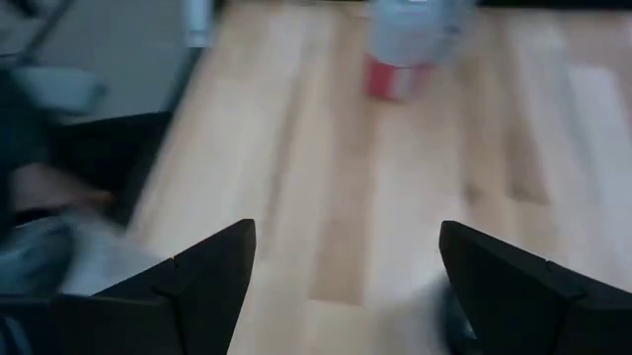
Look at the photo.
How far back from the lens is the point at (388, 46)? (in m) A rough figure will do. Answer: 0.30 m
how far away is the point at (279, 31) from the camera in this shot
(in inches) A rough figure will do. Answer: 17 in
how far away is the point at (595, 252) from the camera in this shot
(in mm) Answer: 280 mm
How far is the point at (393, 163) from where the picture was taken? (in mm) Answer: 333 mm
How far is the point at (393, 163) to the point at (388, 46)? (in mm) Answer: 113 mm
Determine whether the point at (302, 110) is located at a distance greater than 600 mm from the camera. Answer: no
